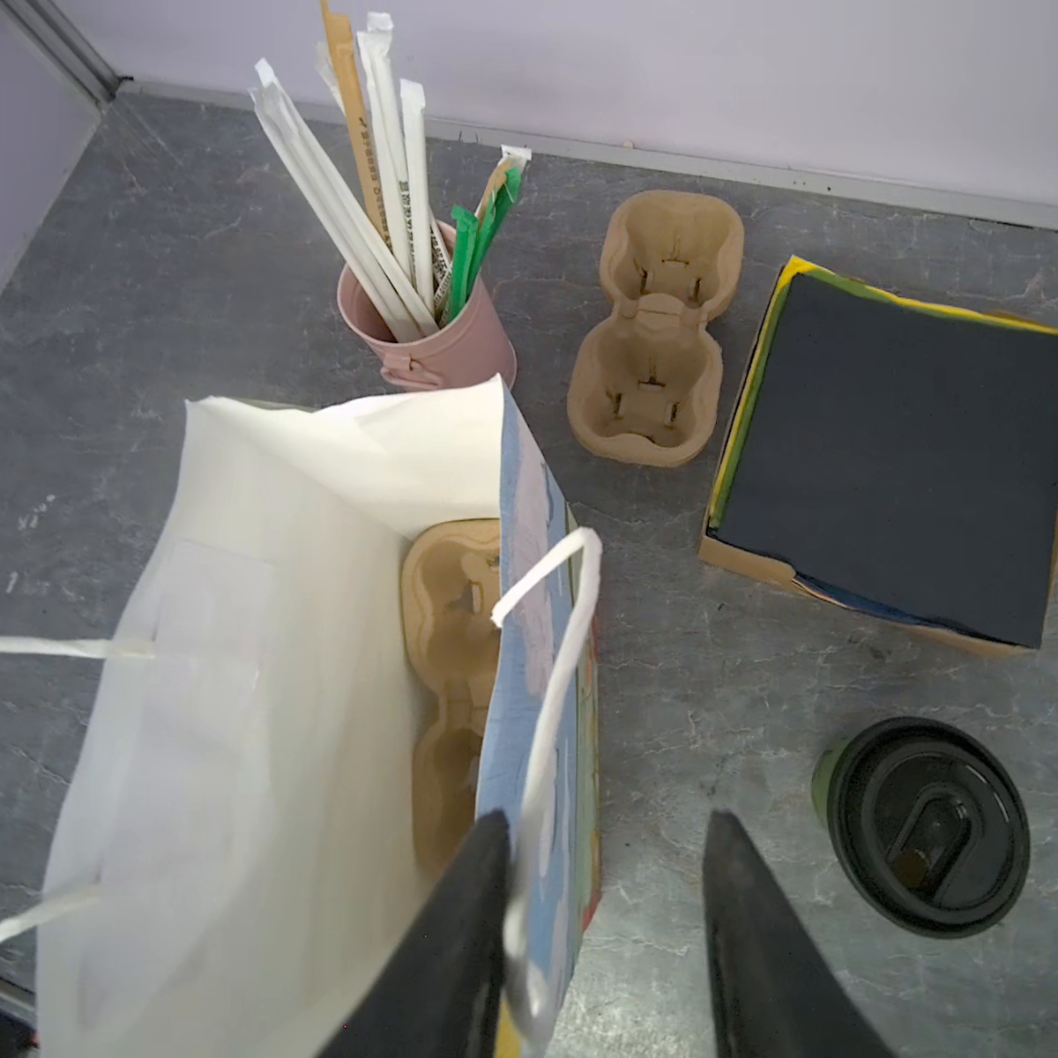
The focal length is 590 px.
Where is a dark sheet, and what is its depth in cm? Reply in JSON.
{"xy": [897, 479], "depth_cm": 39.1}
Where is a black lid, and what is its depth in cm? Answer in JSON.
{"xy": [927, 809], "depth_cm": 27.7}
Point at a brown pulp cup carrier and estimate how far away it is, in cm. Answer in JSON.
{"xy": [651, 361], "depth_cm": 45.2}
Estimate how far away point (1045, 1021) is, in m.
0.346
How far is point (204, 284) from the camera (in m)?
0.557
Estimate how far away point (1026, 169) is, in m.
0.493
